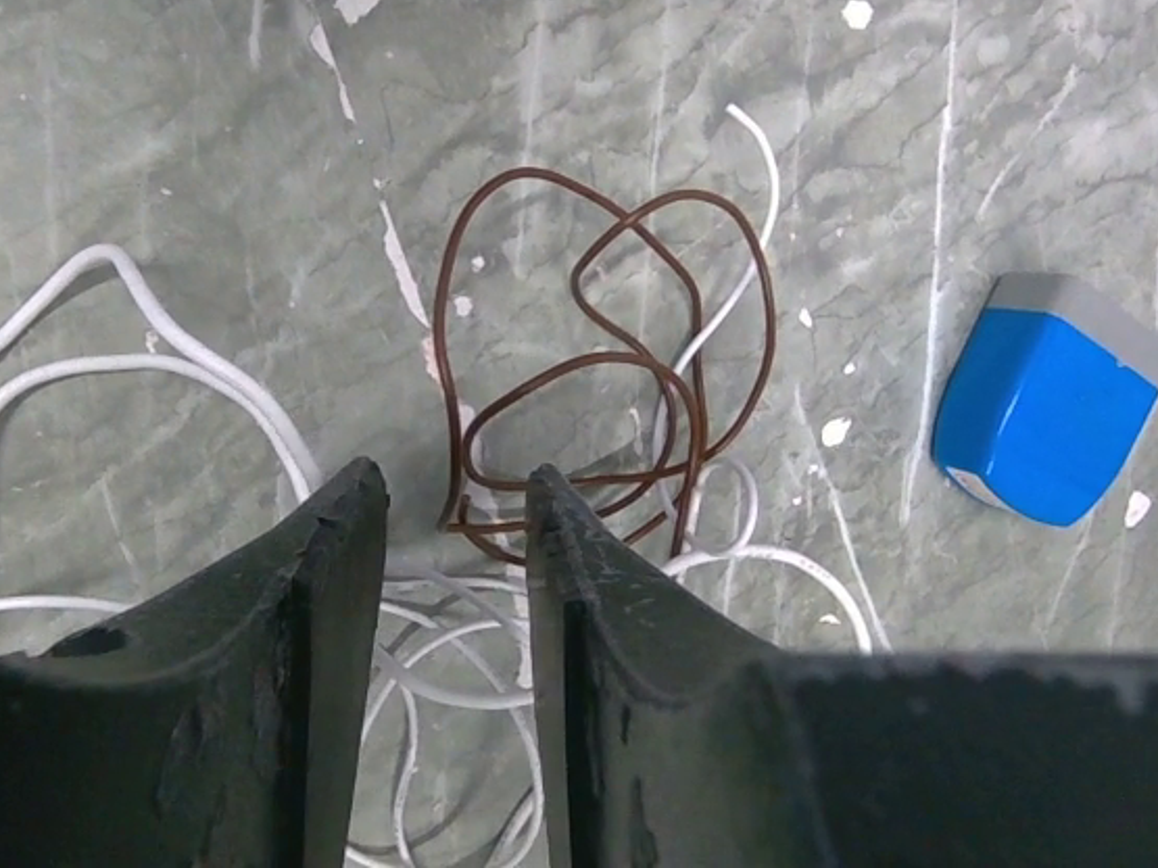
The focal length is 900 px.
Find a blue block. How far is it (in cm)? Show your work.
Position in the image: (1060, 372)
Endpoints: (995, 504), (1099, 295)
Apparent size = sqrt((1099 - 995)^2 + (504 - 295)^2) = 233 px
Actual size: about 5.4 cm
Distance from the camera = focal length * actual size / apparent size = 900 * 5.4 / 233 = 20.9 cm
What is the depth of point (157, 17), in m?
0.156
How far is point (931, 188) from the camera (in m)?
0.212
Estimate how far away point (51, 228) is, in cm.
15.5
